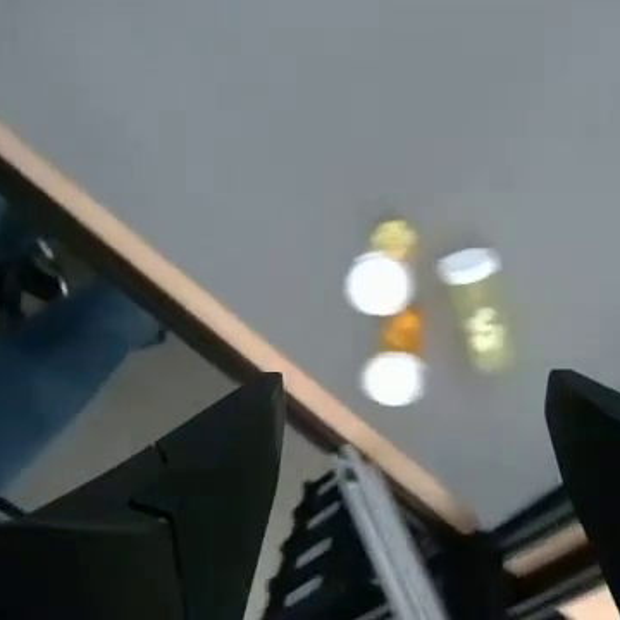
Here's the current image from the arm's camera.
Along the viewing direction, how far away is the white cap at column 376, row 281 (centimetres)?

23.4 centimetres

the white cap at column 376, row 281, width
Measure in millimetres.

27 millimetres

